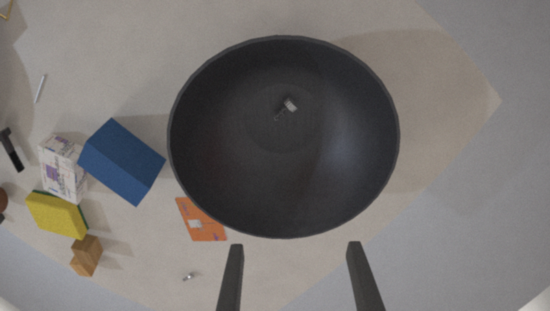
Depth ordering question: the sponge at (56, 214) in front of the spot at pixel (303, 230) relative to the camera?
No.
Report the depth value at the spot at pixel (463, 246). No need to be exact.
Relative to the camera, the spot at pixel (463, 246) sits at a depth of 148 centimetres.
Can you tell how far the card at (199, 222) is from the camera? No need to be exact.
The card at (199, 222) has a depth from the camera of 37 centimetres.
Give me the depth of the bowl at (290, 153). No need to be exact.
The bowl at (290, 153) lies at roughly 31 centimetres from the camera.
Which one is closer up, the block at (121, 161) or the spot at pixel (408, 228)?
Between the block at (121, 161) and the spot at pixel (408, 228), the one closer to the camera is the block at (121, 161).
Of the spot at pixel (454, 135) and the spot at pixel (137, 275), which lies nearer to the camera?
Of the spot at pixel (454, 135) and the spot at pixel (137, 275), the one in front from the camera's view is the spot at pixel (454, 135).
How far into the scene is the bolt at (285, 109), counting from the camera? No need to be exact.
The z-distance from the camera to the bolt at (285, 109) is 27 centimetres.
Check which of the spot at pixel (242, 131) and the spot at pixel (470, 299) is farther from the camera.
In terms of distance to the camera, between the spot at pixel (242, 131) and the spot at pixel (470, 299) the larger belongs to the spot at pixel (470, 299).
